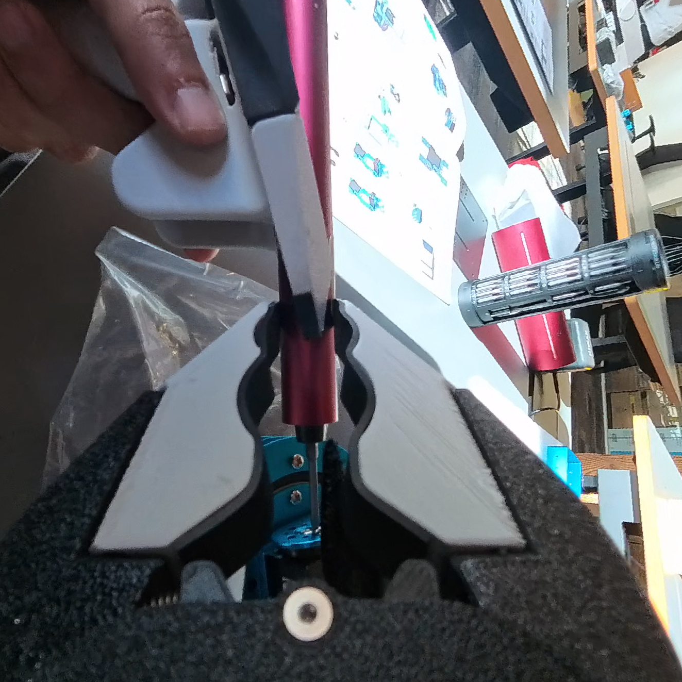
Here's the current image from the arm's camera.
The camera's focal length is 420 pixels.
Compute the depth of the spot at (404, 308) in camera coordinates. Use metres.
0.398 m
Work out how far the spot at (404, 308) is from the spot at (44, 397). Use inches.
11.8 in
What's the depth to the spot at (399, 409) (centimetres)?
8.9 cm
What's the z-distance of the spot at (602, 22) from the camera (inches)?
94.1 in
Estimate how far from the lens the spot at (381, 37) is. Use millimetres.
434 mm
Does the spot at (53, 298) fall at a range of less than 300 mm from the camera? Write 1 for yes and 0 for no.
1
